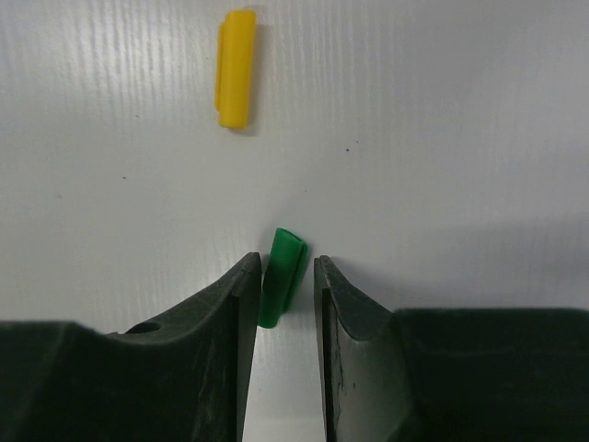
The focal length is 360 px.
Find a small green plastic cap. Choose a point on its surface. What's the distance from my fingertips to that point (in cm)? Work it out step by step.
Where the fingertips would meet: at (293, 259), depth ≈ 14.9 cm
Small green plastic cap: at (289, 252), depth ≈ 14.3 cm
Ahead = object depth − fingertip depth = 14.3 − 14.9 = -0.6 cm
Right of the fingertips ≈ -0.2 cm
Down from the fingertips ≈ -0.3 cm
Total distance = √(ahead² + right² + down²) = √((-0.6)² + (-0.2)² + (-0.3)²) = 0.7 cm
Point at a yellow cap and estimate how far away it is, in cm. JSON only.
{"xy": [237, 29], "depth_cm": 12.9}
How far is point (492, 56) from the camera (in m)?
0.132
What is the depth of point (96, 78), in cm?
14.5
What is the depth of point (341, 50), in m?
0.136
